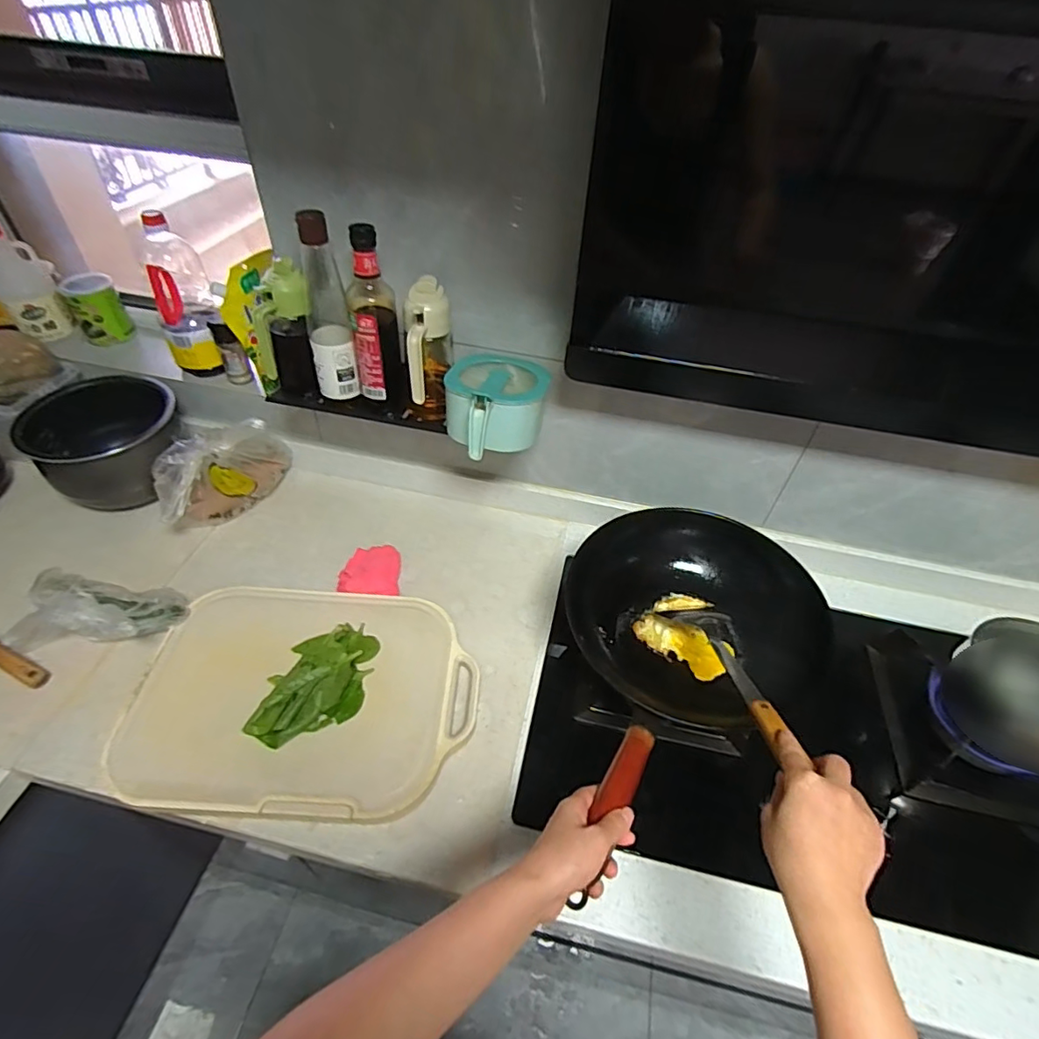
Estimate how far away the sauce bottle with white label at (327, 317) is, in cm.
74.4
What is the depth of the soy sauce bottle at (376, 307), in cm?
74.0
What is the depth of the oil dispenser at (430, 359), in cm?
75.8
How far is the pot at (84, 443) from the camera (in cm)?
93.5
